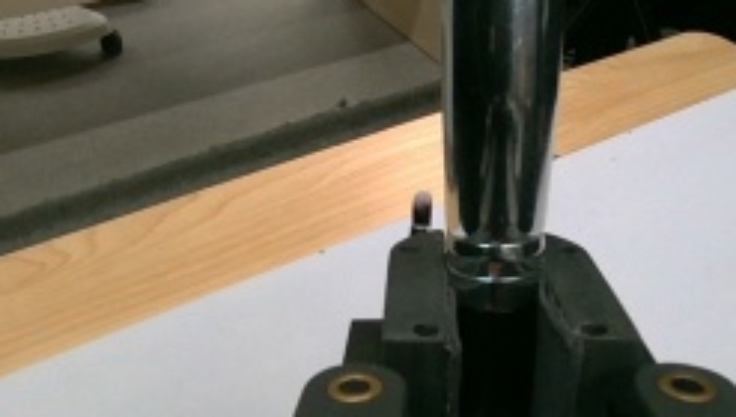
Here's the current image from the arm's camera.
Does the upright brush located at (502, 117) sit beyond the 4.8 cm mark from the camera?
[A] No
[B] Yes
B
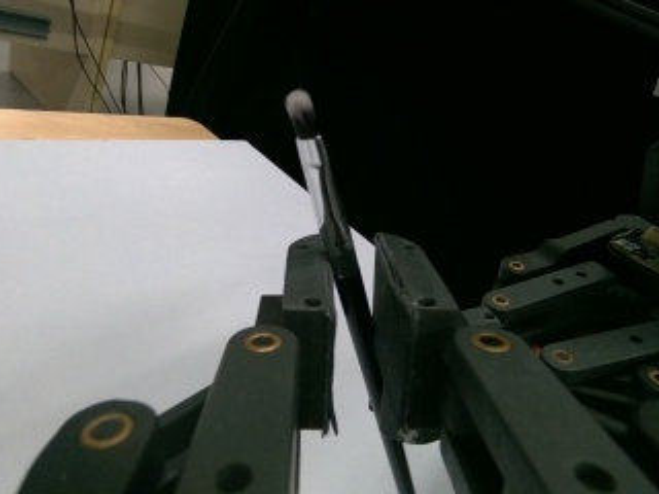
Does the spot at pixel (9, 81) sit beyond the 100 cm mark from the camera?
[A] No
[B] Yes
B
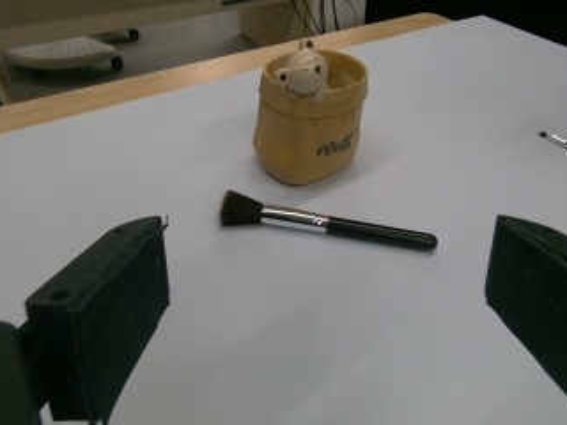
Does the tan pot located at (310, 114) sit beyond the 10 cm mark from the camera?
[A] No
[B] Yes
B
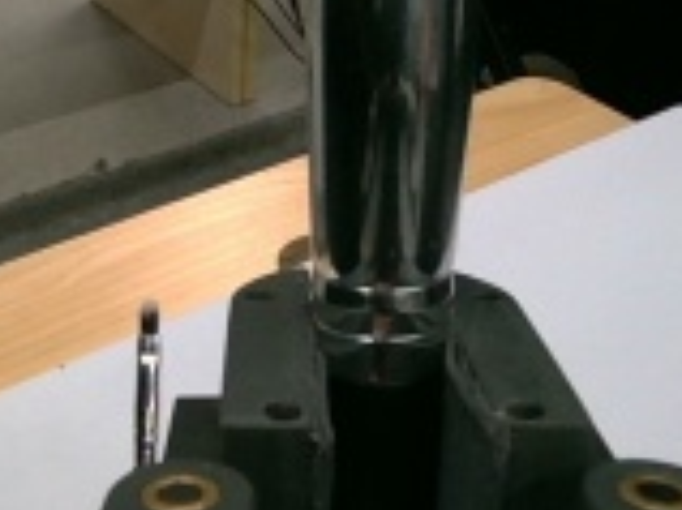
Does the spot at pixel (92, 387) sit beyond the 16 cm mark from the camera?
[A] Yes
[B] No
A
